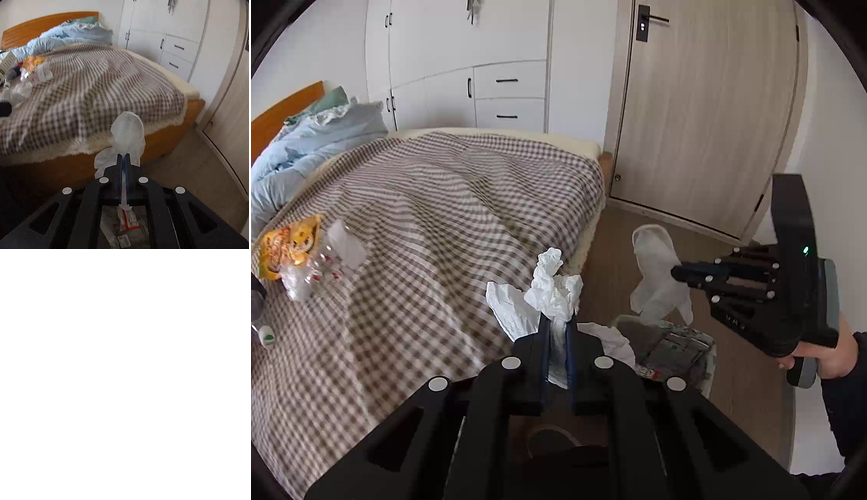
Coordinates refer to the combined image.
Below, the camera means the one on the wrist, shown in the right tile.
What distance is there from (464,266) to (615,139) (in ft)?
3.253

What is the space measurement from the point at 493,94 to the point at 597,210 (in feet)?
3.329

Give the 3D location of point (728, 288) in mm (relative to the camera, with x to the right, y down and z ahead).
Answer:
(140, 24, 155)

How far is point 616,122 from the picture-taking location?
3.005 feet

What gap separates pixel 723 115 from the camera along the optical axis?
687 millimetres

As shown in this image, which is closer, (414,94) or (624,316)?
(624,316)

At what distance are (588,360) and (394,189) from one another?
48.6 cm

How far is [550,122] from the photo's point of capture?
1025mm

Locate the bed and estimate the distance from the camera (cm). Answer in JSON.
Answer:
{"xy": [450, 184], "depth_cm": 37.3}

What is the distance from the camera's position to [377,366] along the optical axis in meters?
0.147

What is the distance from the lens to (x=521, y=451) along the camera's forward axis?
406 mm

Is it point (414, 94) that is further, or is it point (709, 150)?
point (414, 94)

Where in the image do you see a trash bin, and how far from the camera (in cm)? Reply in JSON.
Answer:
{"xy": [675, 343], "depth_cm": 49.1}

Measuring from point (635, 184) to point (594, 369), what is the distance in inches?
45.32

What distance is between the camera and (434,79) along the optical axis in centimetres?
99.2

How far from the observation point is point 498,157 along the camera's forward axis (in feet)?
1.490

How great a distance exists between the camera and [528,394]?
6.7 centimetres

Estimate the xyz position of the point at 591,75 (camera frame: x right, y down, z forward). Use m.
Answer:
(0.154, -0.804, 0.801)

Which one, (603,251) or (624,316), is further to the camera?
(603,251)
